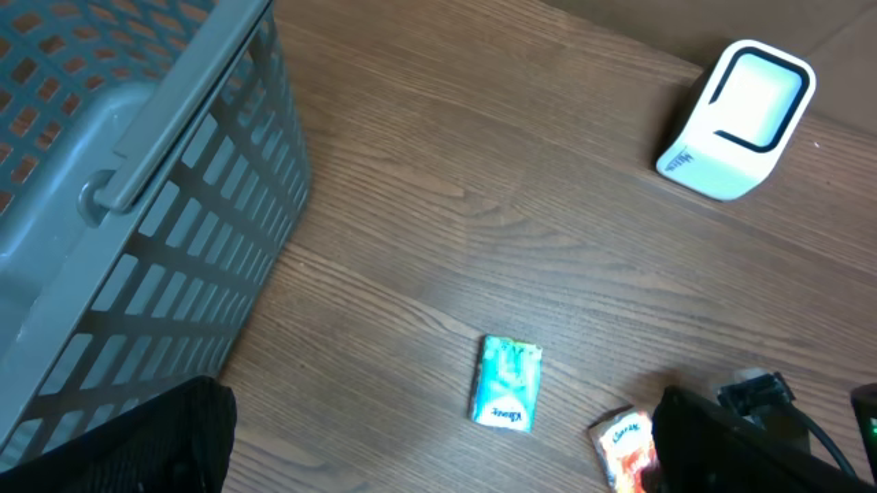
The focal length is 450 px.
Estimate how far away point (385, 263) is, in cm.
43.3
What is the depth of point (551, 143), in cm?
47.2
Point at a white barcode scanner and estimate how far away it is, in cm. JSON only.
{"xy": [754, 93], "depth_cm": 40.8}
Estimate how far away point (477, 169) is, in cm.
46.1
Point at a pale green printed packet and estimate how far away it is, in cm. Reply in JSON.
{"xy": [510, 369], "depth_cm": 38.7}
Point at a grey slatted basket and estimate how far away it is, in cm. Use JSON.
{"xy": [156, 170], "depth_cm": 16.2}
